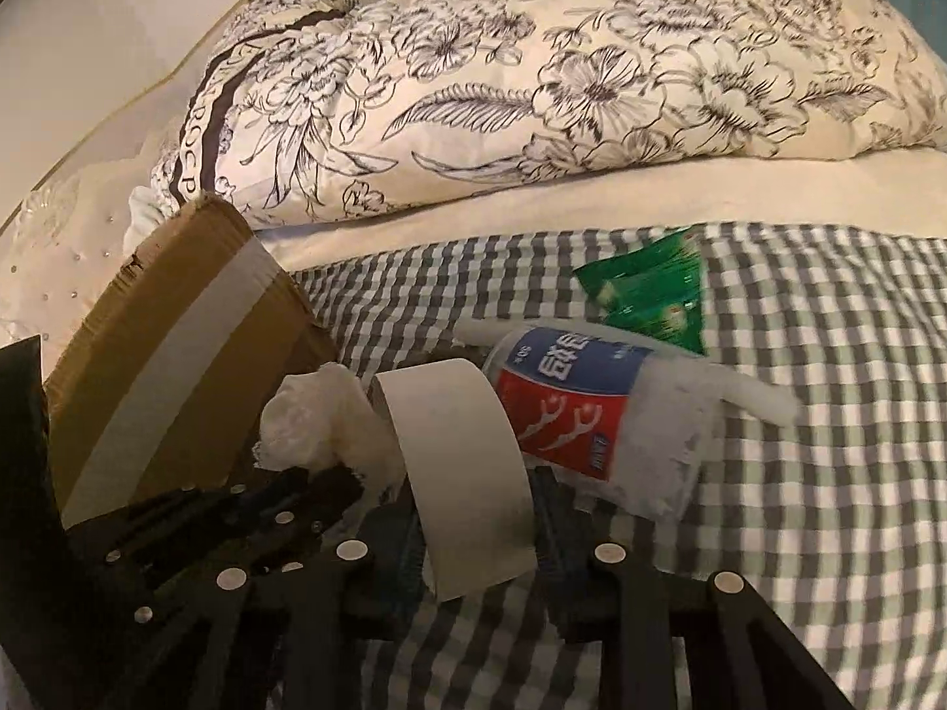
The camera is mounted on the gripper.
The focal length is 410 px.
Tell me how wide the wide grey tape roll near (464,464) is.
about 3.0 cm
